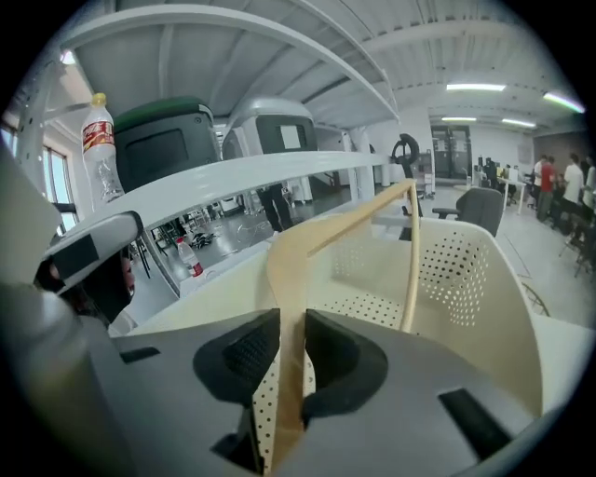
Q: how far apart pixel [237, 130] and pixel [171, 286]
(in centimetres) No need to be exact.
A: 74 centimetres.
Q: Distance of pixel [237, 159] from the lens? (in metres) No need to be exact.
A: 0.18 metres.
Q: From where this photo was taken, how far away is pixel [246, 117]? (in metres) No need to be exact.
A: 0.32 metres.
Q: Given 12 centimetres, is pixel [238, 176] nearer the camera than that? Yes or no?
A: No.
